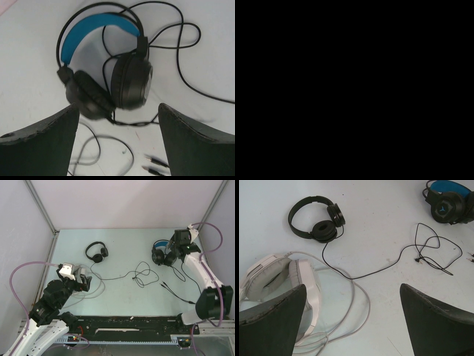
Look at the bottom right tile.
The axial distance from the jaws to the white over-ear headset located at (272, 283) is 4.6 inches.
Relative to the jaws, the side-to-side position of the white over-ear headset located at (272, 283) is 7.2 inches to the left.
